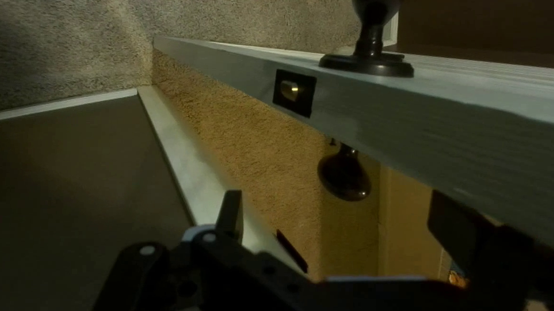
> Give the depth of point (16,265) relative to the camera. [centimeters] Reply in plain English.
Along the camera's viewing axis, point (16,265) is 32.2 cm out.
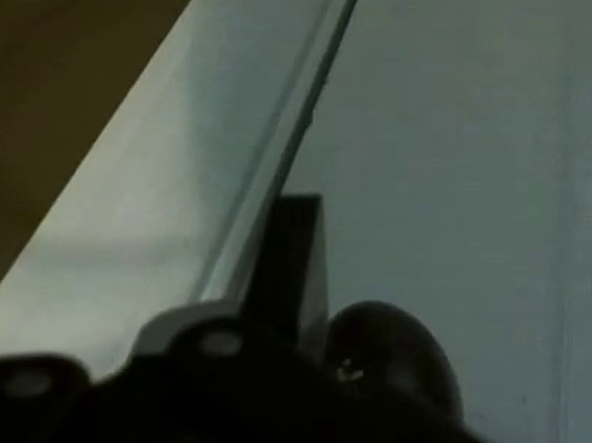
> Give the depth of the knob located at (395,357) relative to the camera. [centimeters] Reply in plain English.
Along the camera's viewing axis, the knob located at (395,357) is 25.2 cm out.
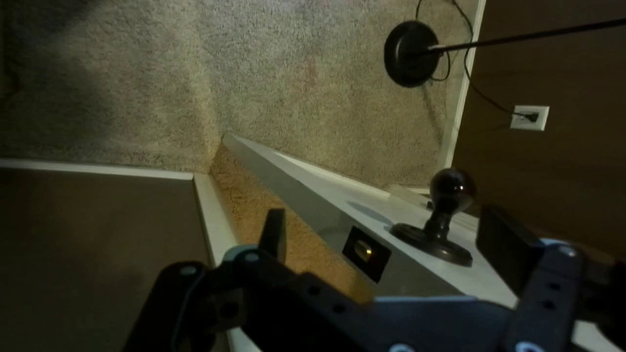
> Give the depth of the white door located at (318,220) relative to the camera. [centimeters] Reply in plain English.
Along the camera's viewing axis, the white door located at (318,220) is 35.4 cm out.
